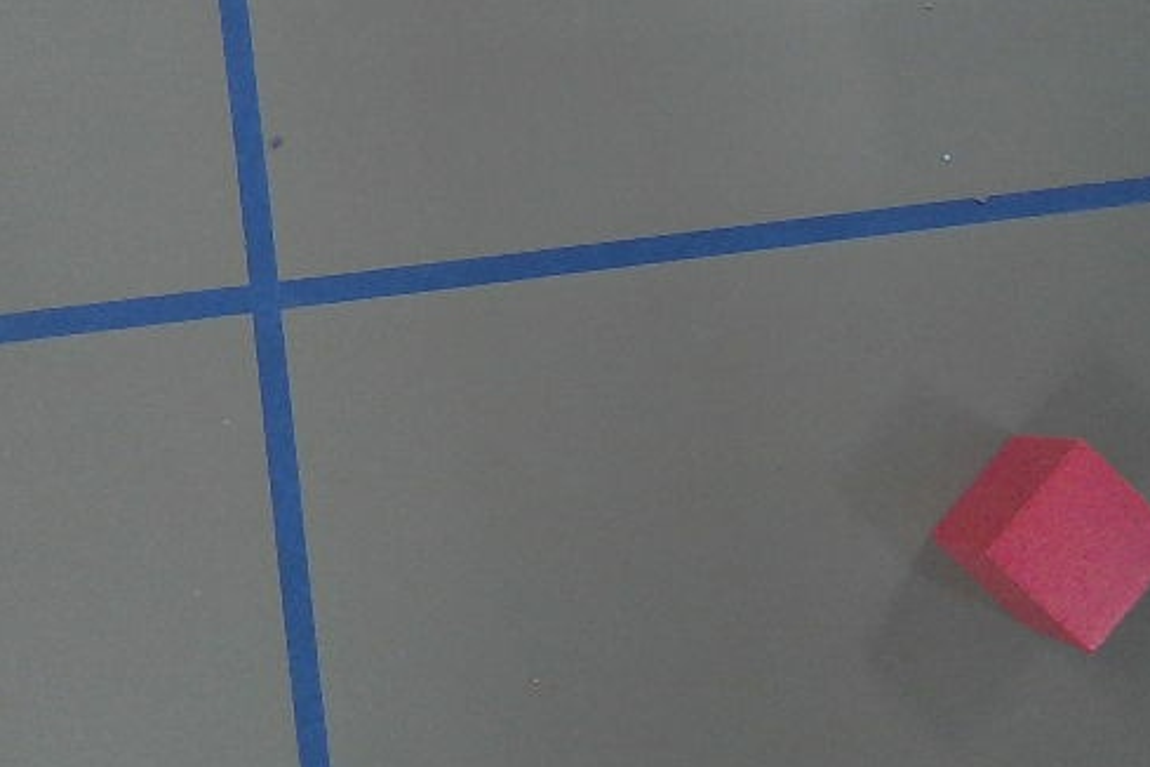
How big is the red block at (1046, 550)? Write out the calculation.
Real size ≈ 5.9 cm
Opposite edges: (1003, 603), (1113, 471)
Size in the image = √((1113 - 1003)² + (603 - 471)²) = 172 px
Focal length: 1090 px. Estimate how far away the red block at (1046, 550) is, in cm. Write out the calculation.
Depth = focal length × real size / size in the image = 1090 × 5.9 / 172 = 37.4 cm
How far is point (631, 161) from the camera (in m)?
0.406
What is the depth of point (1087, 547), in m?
0.358
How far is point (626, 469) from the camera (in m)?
0.397
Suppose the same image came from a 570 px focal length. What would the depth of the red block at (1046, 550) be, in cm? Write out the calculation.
Depth = focal length × real size / size in the image = 570 × 5.9 / 172 = 19.6 cm
